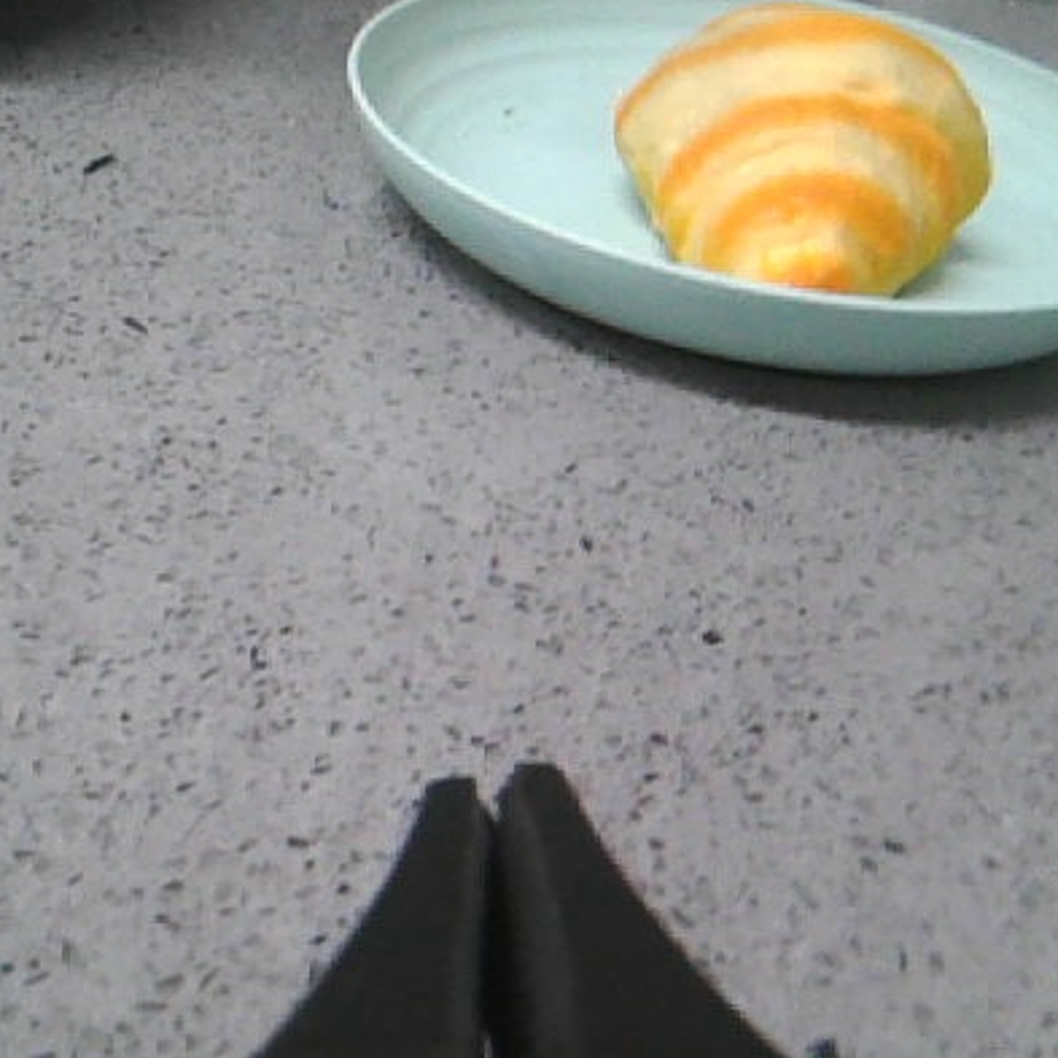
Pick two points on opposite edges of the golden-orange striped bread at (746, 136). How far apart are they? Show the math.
Physical size: about 8.7 cm
Opposite edges: (614, 113), (991, 181)
Apparent size = sqrt((991 - 614)^2 + (181 - 113)^2) = 383 px
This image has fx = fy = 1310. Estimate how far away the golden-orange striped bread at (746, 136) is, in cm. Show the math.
Distance = focal length * physical size / apparent size = 1310 * 8.7 / 383 = 29.8 cm
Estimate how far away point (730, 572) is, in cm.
22.0
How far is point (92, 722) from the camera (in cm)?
17.7
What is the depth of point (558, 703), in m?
0.19
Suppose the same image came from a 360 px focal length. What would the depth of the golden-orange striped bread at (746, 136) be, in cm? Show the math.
Distance = focal length * physical size / apparent size = 360 * 8.7 / 383 = 8.2 cm
